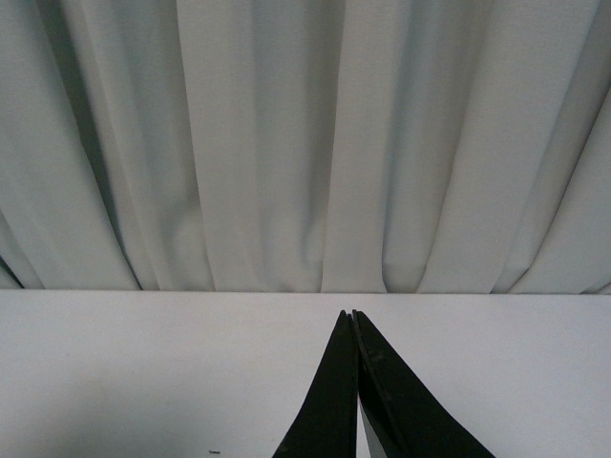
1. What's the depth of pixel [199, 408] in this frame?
About 37.3 cm.
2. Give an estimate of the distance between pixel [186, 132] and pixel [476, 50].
Around 28.4 cm, point to point.
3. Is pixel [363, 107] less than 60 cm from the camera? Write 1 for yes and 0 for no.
1
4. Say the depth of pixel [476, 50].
Close to 33.5 cm.
